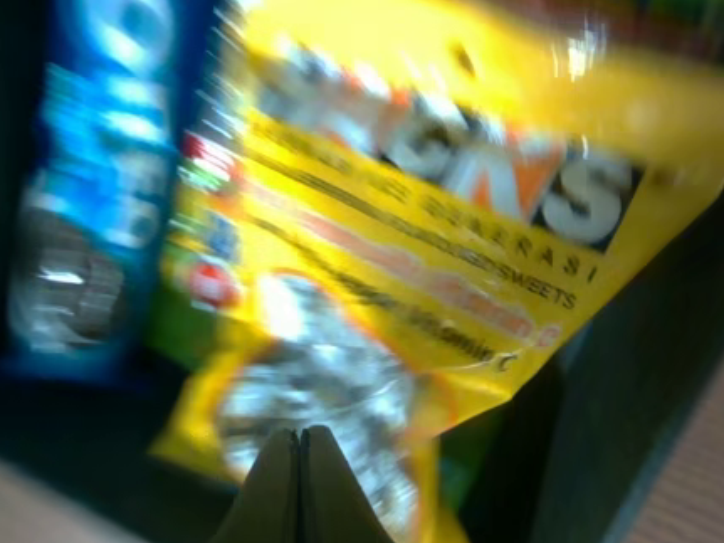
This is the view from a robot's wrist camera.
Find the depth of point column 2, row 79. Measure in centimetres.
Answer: approx. 15.1cm
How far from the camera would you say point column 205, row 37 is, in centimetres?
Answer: approx. 16.9cm
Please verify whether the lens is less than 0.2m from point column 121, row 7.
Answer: yes
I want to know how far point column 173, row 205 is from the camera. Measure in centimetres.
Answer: approx. 18.7cm
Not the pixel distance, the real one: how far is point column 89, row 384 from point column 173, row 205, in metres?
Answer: approx. 0.073m
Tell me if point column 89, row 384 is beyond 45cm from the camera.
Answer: no
